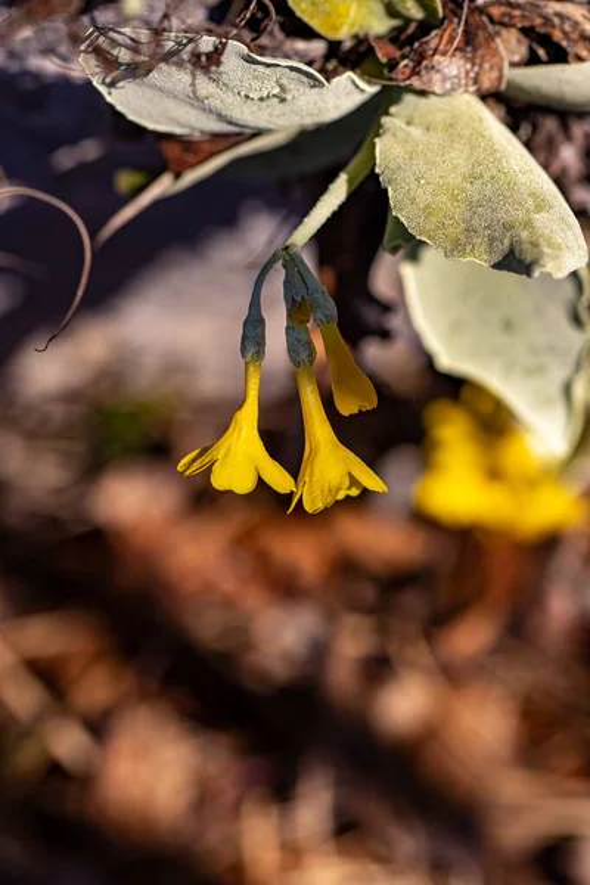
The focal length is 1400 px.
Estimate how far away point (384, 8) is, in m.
0.229
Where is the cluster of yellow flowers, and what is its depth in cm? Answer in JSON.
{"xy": [320, 438], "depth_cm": 21.4}
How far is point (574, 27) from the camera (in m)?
0.235
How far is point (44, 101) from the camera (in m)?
0.281
